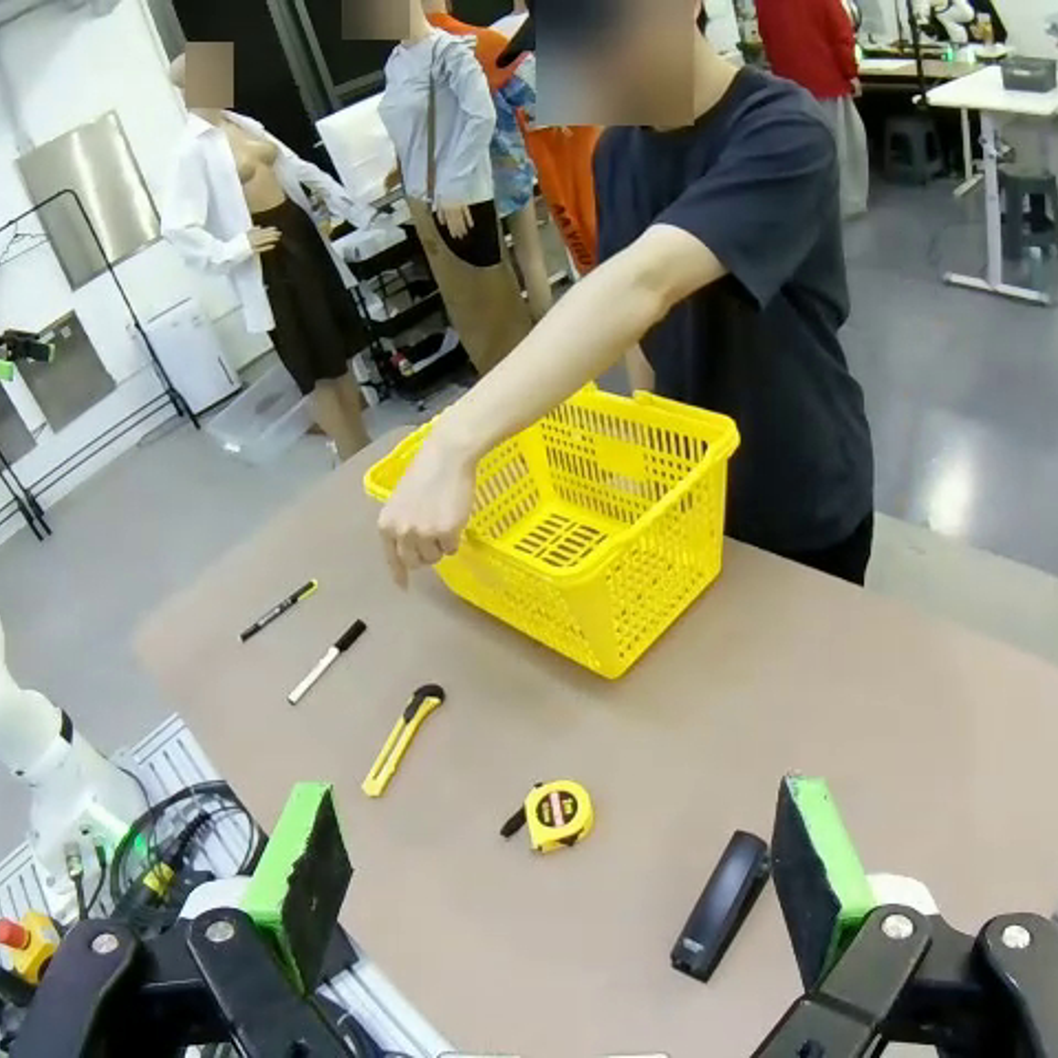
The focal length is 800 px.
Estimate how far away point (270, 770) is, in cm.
83.7
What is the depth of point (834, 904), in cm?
10.0
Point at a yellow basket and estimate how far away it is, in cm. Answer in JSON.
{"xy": [598, 585], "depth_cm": 69.0}
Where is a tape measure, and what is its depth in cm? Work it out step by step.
Location: (558, 816)
Opposite edges: (531, 847), (581, 785)
Size in the image = √((581 − 531)² + (847 − 785)²) = 80 px
Real size ≈ 7.1 cm
Distance = focal length × real size / size in the image = 800 × 7.1 / 80 = 71.0 cm
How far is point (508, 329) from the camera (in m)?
2.40
